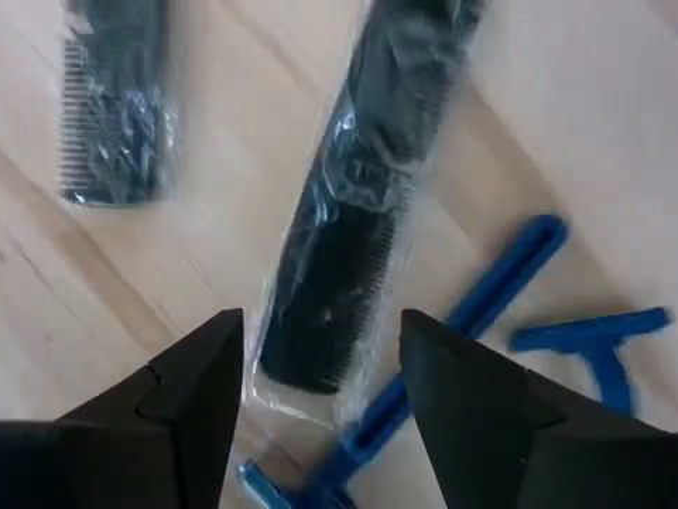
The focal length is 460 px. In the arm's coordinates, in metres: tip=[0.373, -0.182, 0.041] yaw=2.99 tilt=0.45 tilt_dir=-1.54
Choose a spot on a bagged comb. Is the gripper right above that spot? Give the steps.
Bagged comb: pixel (325, 318)
Going straight down, the gripper lands at: (325, 333)
Error right in the image ≈ 0.000 m
Error up in the image ≈ 0.004 m
Image right, in the arm's axes = (cos(yaw), sin(yaw)) = (cos(2.99), sin(2.99)) = (-0.989, 0.151)
Image up, in the arm's axes = (-sin(yaw), cos(yaw)) = (-0.151, -0.989)
Move = error right × image right + error up × image up = 0.000 × (-0.989, 0.151) + 0.004 × (-0.151, -0.989) = (-0.001, -0.004) m
Goal = tip + move = (0.373, -0.182) + (-0.001, -0.004) = (0.372, -0.186) m
Length of the move = √((-0.001)² + (-0.004)²) = 0.004 m
Lined up (within 0.02 m)? 0.004 < 0.02, so yes
